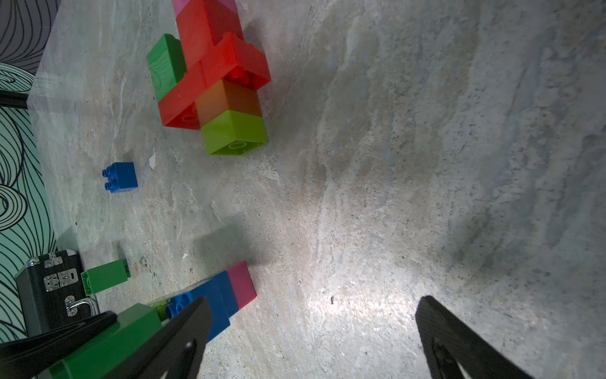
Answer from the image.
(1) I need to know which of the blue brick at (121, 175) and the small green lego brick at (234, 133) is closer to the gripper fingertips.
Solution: Looks like the small green lego brick.
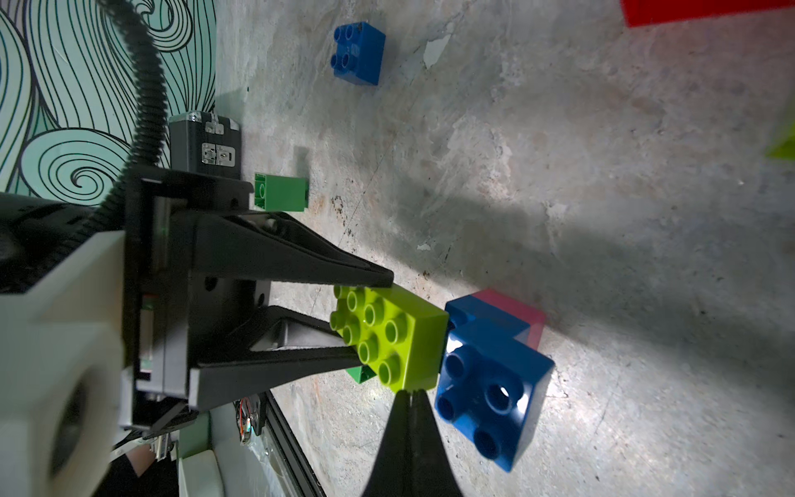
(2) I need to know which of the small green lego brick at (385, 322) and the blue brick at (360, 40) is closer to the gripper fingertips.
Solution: Looks like the small green lego brick.
